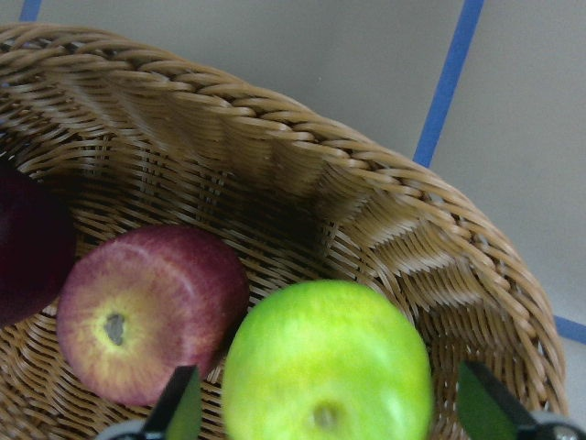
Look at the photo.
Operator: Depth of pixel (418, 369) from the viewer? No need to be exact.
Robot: roughly 16 cm
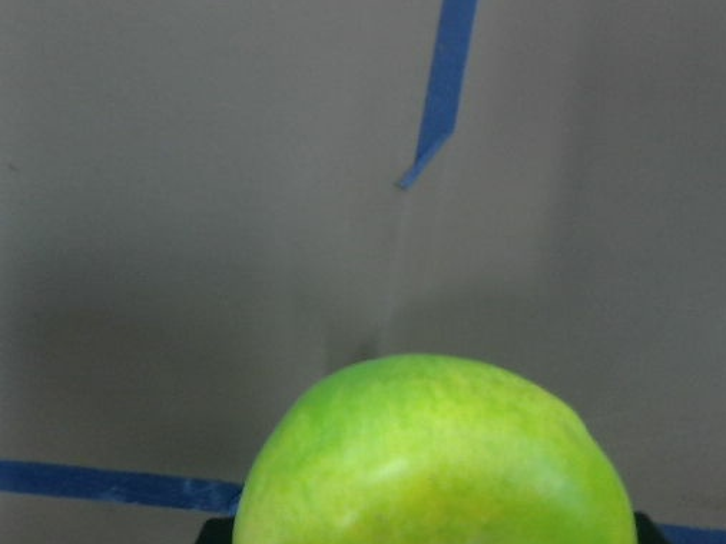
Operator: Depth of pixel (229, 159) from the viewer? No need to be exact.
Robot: roughly 19 cm
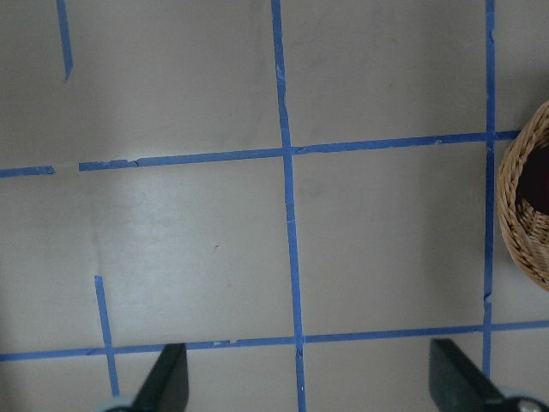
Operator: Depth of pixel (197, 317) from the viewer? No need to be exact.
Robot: roughly 51 cm
